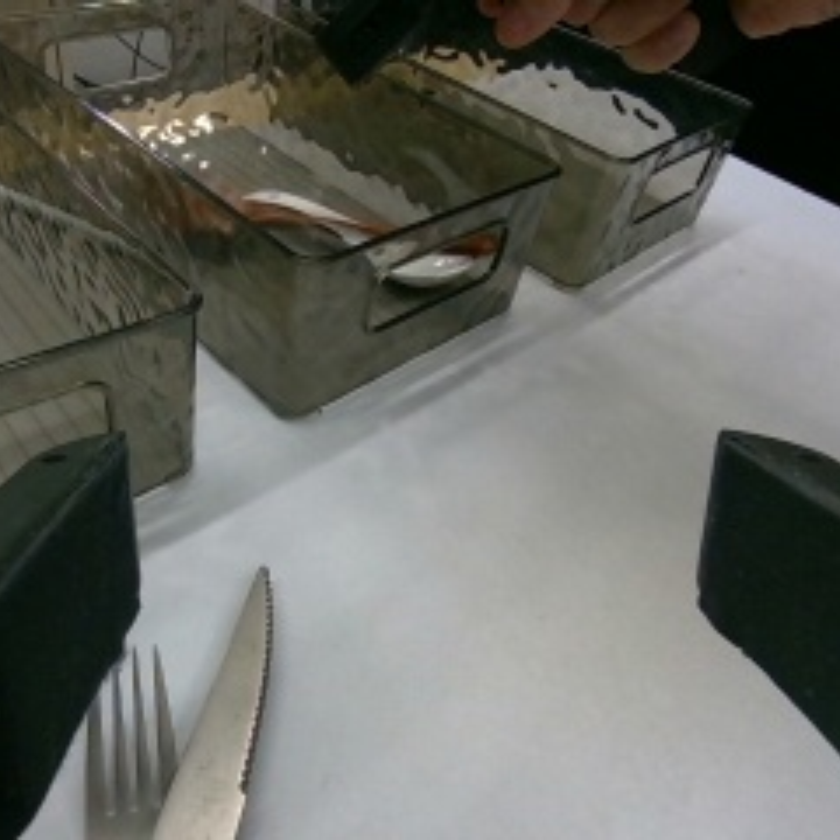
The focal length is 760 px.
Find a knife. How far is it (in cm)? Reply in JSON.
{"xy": [204, 799], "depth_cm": 19.8}
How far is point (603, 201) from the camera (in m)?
0.370
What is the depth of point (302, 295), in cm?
26.5
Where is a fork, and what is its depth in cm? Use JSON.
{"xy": [127, 796], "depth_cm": 19.4}
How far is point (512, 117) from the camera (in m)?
0.381
